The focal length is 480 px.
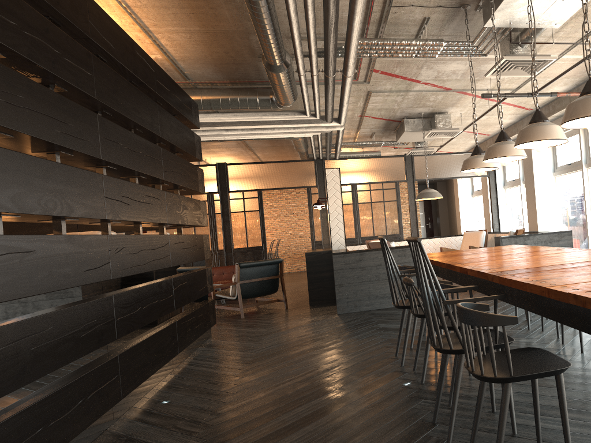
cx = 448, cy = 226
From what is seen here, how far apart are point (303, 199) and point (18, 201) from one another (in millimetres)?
12998

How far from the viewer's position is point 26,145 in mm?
2530

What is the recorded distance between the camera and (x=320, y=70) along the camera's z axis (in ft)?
19.4

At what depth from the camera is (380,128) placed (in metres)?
9.64

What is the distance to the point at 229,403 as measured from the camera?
10.6 feet

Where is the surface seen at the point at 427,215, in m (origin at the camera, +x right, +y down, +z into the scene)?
(-0.76, -0.42, 18.46)

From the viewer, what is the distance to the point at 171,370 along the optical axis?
4.20 meters

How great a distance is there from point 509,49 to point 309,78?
266 cm

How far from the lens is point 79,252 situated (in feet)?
8.85

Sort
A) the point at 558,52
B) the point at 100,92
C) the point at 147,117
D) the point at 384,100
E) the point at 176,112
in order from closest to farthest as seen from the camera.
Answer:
the point at 100,92
the point at 147,117
the point at 176,112
the point at 558,52
the point at 384,100

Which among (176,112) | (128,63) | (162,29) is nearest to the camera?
(128,63)

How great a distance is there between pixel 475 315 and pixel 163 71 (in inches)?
165

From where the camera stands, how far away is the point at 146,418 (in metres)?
3.08

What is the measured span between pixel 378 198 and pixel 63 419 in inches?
376

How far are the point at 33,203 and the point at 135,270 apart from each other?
125 cm

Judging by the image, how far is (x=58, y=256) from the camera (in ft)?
8.16

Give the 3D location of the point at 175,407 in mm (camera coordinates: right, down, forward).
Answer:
(-1836, 1226, 3247)

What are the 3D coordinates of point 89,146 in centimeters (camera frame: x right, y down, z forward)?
(-218, -49, 292)

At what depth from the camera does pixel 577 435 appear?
2.33 m

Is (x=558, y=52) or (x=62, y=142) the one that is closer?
(x=62, y=142)

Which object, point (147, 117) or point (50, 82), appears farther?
point (147, 117)

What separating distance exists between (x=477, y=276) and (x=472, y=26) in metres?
3.18

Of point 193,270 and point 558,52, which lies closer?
point 193,270
